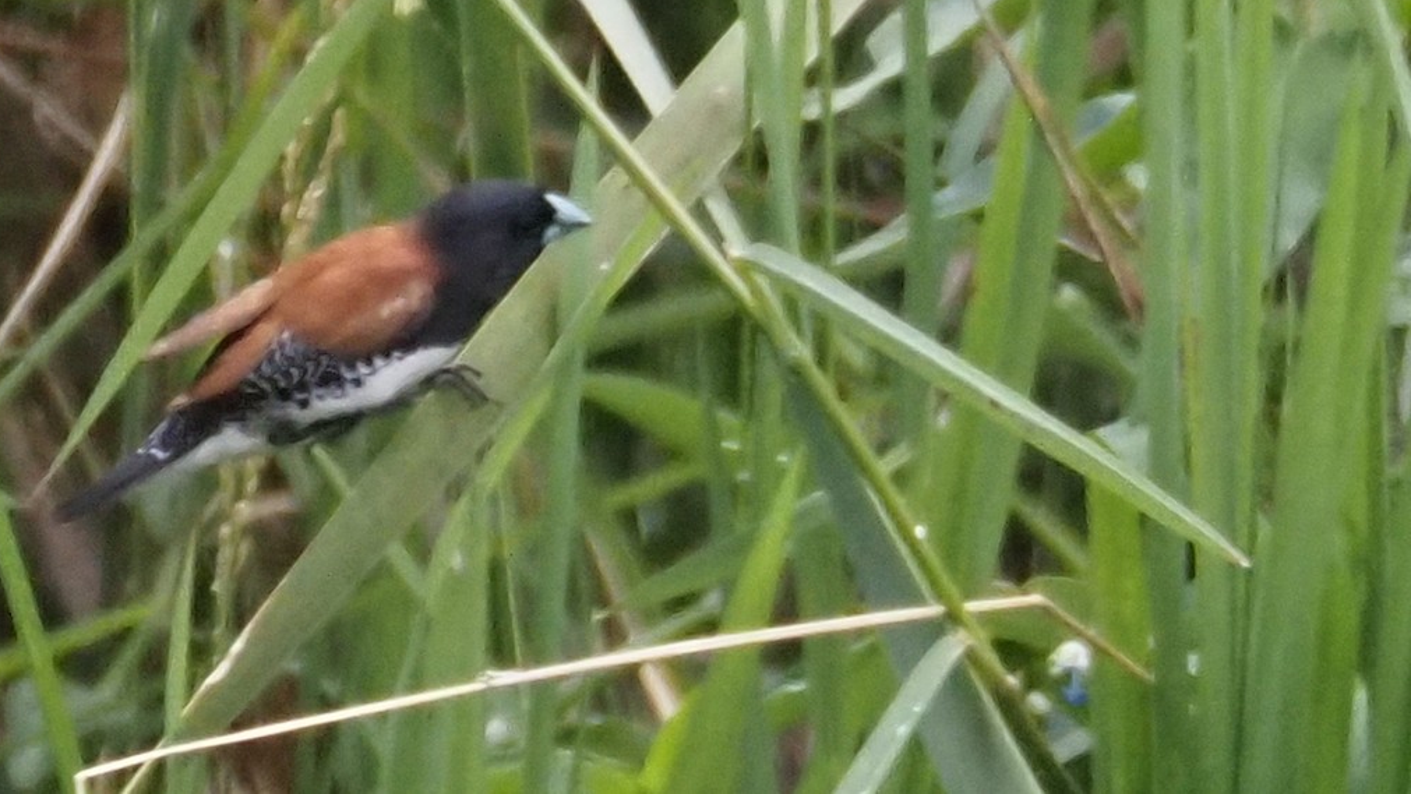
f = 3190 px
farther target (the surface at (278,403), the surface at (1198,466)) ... The surface at (278,403)
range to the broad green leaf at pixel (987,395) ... 48.0 centimeters
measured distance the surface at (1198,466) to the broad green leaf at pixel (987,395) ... 5.2 centimeters
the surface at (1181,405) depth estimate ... 52.4 centimeters
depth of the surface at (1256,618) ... 50.6 centimeters
